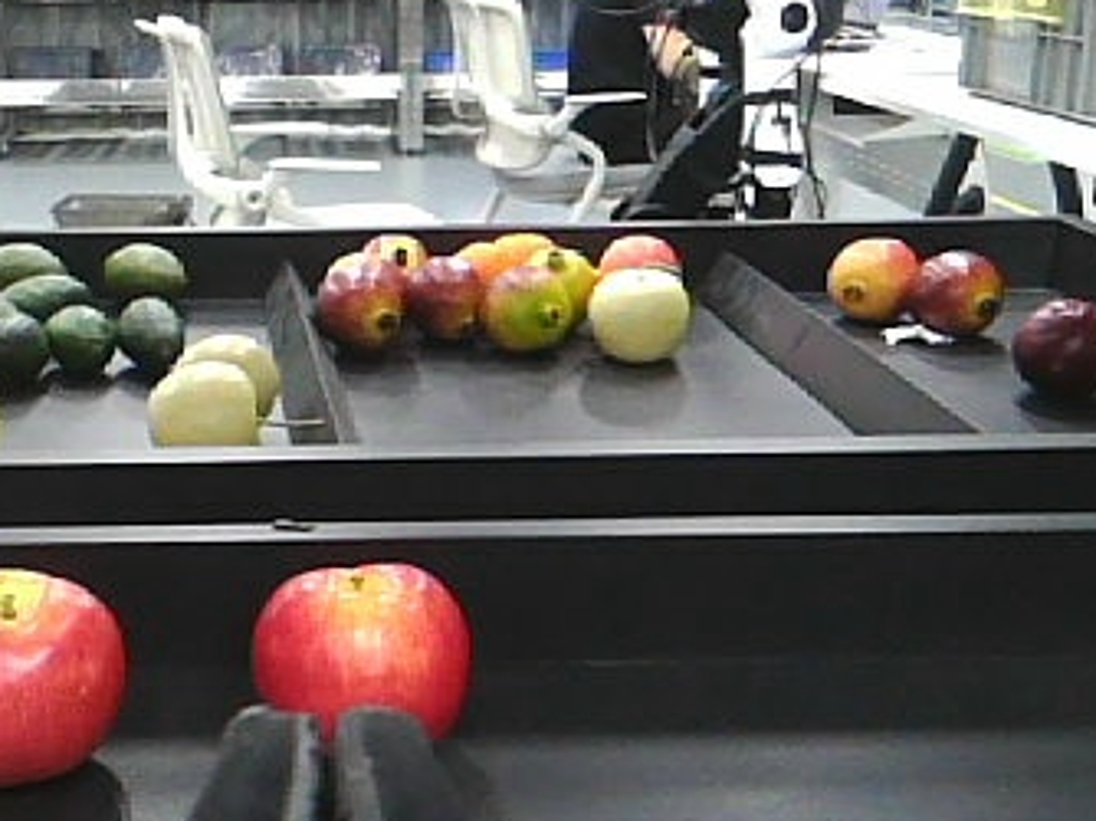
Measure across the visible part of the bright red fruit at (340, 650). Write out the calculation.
Actual span ~ 9.6 cm
Edge pixels: (254, 650), (470, 650)
Span in the image = 470 - 254 = 216 px
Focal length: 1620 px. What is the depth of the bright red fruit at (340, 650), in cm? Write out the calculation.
Depth = focal length * actual span / span in the image = 1620 * 9.6 / 216 = 72.0 cm
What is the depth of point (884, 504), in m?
0.922
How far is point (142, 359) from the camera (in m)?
1.339
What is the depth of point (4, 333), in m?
1.285
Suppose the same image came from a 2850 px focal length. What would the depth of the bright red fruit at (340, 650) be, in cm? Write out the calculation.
Depth = focal length * actual span / span in the image = 2850 * 9.6 / 216 = 126.7 cm
